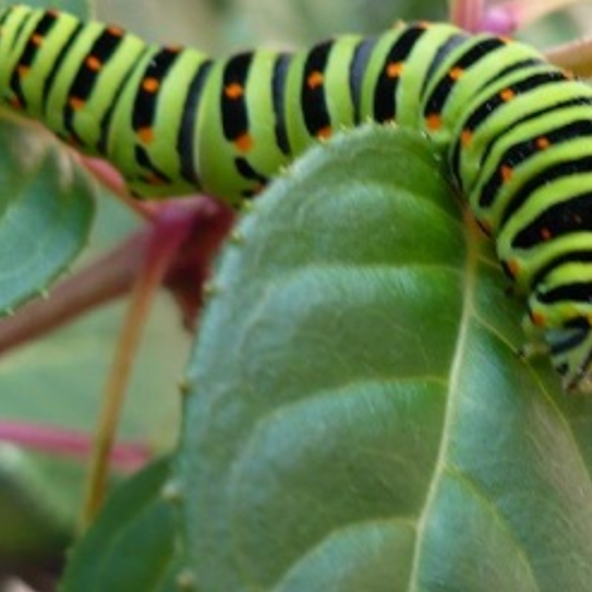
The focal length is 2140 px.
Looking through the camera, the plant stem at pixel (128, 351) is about 12.8 cm away.
